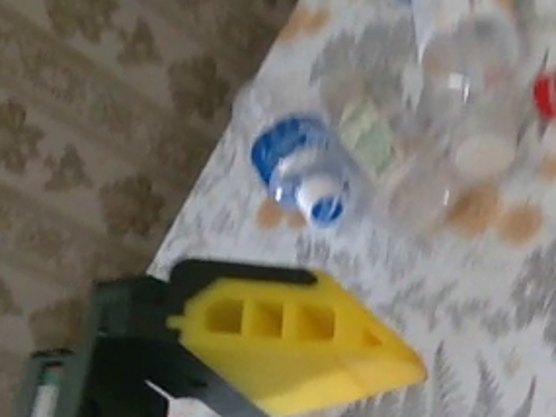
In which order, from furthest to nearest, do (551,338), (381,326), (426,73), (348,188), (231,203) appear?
(231,203)
(348,188)
(426,73)
(551,338)
(381,326)

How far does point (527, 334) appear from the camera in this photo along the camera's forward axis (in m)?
0.409

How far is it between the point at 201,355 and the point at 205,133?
65.7cm

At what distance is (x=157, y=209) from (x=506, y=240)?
1.515 feet

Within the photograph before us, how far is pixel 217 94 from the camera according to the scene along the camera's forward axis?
847 mm

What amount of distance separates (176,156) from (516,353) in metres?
0.505

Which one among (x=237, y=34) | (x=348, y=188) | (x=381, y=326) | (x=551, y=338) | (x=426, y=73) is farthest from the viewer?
(x=237, y=34)

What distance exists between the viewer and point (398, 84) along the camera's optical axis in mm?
607

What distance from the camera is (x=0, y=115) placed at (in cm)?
74.2

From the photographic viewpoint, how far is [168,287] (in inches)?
8.20

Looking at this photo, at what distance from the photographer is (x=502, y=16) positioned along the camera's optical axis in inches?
18.85

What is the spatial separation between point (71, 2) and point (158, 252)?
0.241 m

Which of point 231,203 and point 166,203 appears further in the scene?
point 166,203

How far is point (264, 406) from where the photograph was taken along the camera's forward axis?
22.9cm

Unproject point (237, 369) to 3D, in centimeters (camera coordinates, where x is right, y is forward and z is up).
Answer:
(-1.1, 20.8, -4.4)

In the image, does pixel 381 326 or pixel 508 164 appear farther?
pixel 508 164

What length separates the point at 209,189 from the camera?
0.751 m

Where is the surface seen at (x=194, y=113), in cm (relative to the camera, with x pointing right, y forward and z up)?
(-8.4, 83.8, 9.7)

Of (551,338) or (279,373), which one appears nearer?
(279,373)

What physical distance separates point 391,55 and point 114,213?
1.105ft

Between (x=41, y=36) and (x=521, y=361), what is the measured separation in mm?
543

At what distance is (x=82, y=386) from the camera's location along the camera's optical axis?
19.6 centimetres

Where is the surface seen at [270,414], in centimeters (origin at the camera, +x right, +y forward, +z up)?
(-0.2, 23.3, -6.3)
